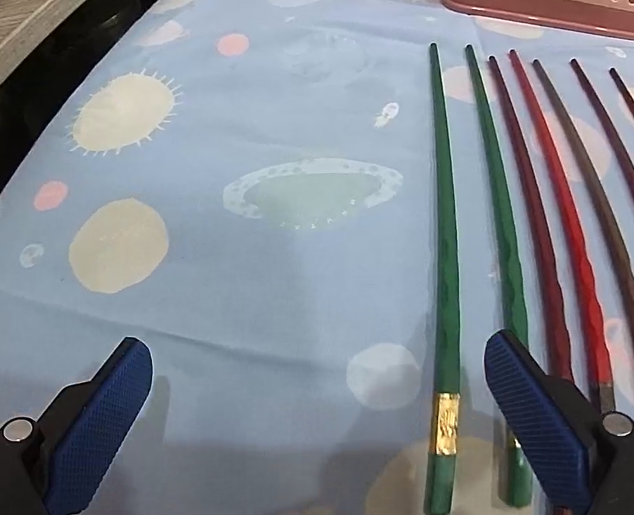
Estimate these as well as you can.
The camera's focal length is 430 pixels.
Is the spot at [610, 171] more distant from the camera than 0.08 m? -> Yes.
